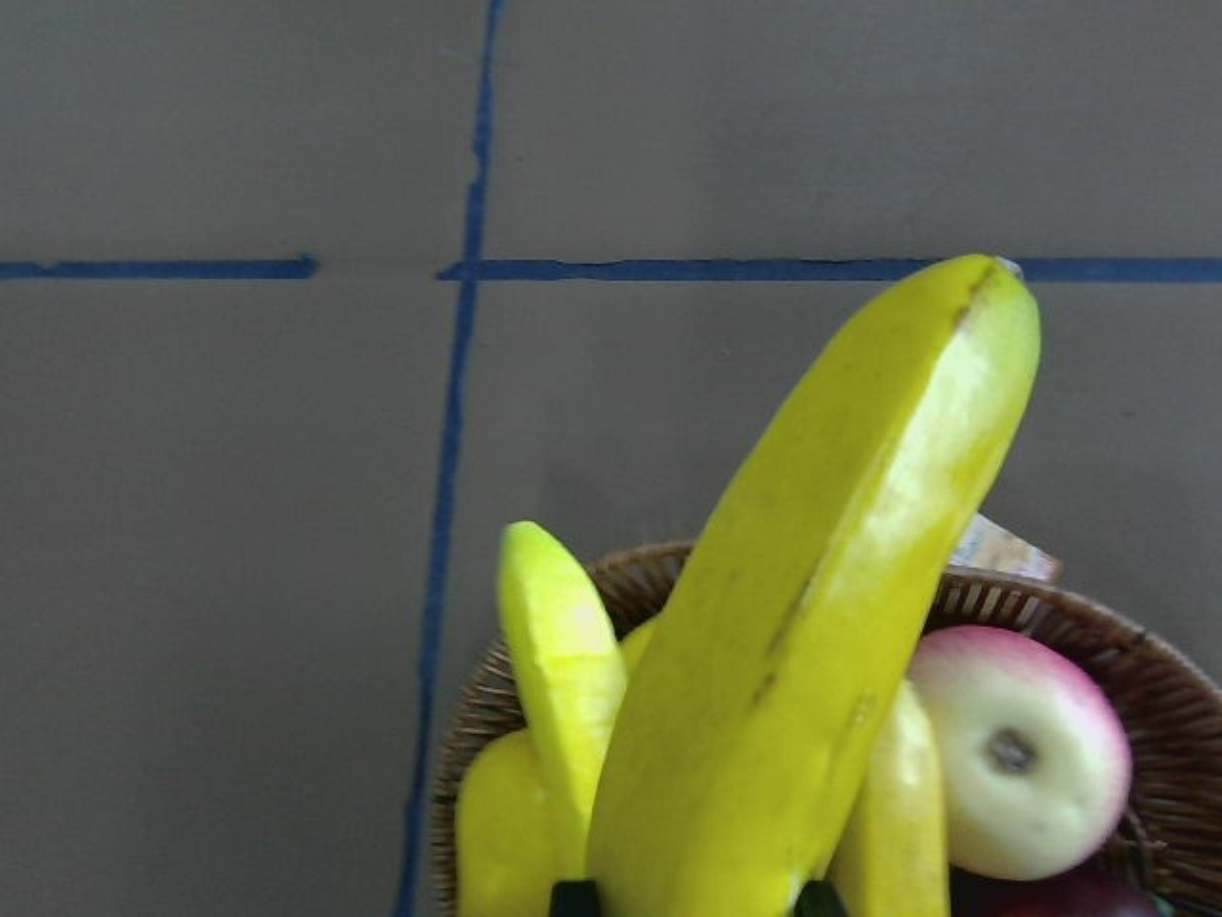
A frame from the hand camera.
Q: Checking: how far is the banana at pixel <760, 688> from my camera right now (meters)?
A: 0.111 m
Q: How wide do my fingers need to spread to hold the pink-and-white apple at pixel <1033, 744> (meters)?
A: 0.061 m
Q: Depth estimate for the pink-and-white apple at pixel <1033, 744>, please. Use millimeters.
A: 270 mm
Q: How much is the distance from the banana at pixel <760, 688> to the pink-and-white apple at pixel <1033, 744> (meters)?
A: 0.203 m
